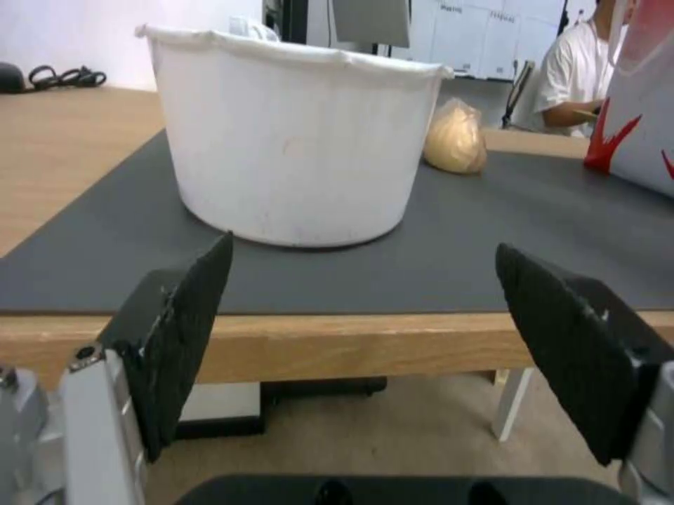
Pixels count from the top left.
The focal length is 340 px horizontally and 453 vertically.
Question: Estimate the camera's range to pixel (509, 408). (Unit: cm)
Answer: 108.7

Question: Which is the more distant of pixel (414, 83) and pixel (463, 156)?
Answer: pixel (463, 156)

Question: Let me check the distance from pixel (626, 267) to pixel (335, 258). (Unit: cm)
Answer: 25.5

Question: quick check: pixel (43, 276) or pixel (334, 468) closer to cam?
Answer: pixel (43, 276)

